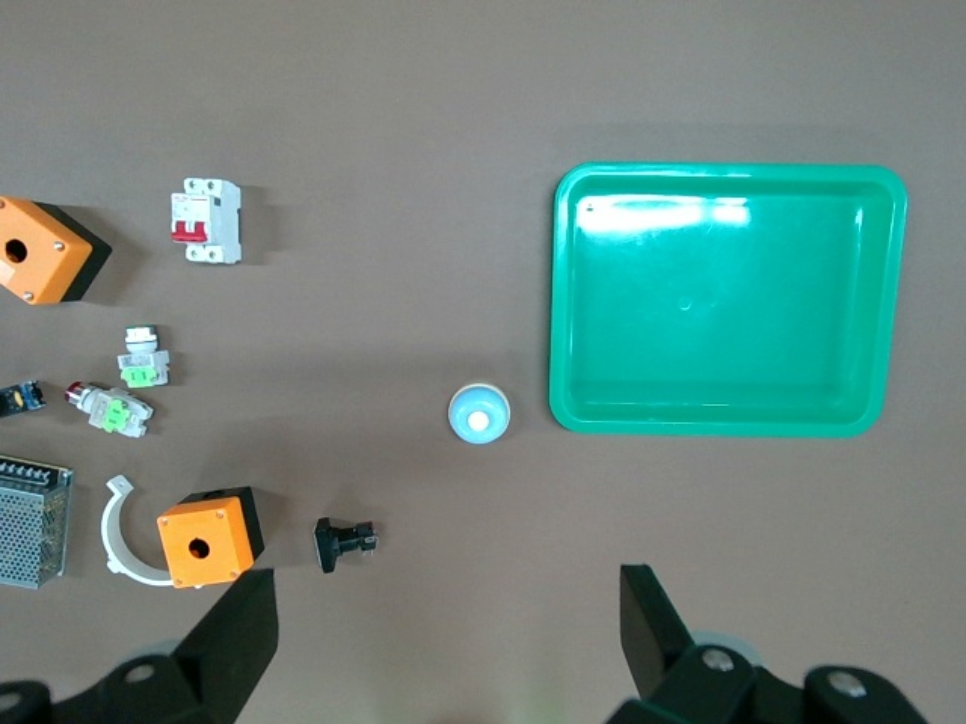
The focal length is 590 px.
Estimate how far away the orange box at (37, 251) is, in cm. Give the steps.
Physical size ~ 9.4 cm
Edge pixels: (11, 292), (63, 212)
Size in the image = sqrt((63 - 11)**2 + (292 - 212)**2) = 95 px
Depth = focal length * physical size / size in the image = 590 * 9.4 / 95 = 58.4 cm
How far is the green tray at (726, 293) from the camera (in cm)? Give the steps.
Physical size ~ 32.8 cm
Edge pixels: (552, 297), (893, 302)
Size in the image = sqrt((893 - 552)**2 + (302 - 297)**2) = 341 px
Depth = focal length * physical size / size in the image = 590 * 32.8 / 341 = 56.8 cm
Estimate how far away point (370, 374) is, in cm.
61.4
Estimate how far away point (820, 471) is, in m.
0.615
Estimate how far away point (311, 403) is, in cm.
62.1
